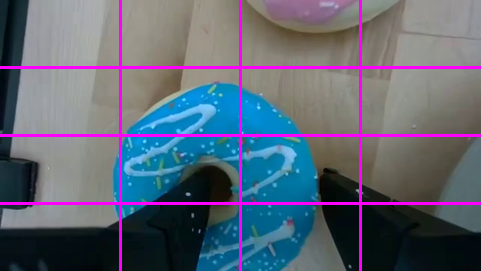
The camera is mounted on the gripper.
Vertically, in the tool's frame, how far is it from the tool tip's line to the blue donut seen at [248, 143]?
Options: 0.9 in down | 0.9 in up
0.9 in up

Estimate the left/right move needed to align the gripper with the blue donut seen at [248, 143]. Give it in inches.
0.3 in left

